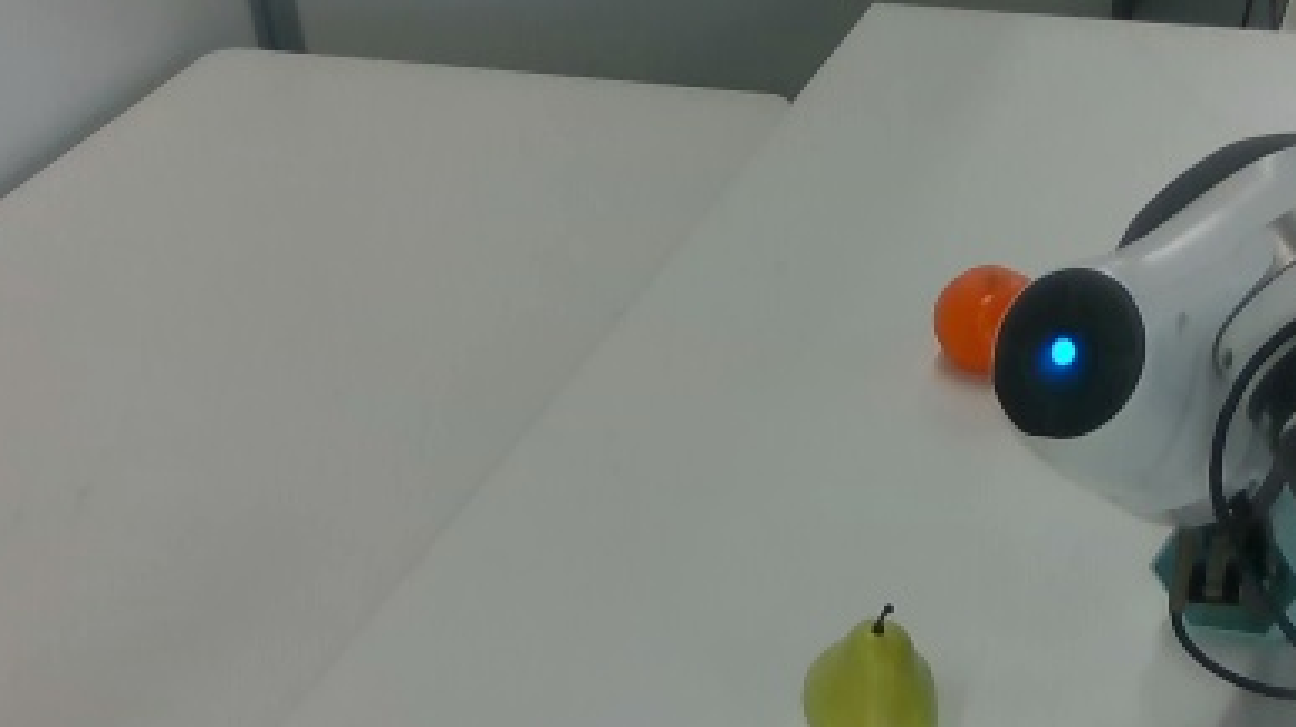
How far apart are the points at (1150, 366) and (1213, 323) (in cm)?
4.2
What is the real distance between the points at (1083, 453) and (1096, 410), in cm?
2.2
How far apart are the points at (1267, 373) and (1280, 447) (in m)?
0.032
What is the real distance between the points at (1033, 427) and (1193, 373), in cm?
6.8
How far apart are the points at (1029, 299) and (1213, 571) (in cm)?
26.0
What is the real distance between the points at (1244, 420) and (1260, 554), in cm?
17.5
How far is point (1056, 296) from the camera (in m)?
0.809
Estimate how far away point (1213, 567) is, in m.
1.021
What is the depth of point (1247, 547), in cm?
105.2
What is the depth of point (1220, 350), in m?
0.835
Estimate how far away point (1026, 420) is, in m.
0.820
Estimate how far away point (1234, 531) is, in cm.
101.2
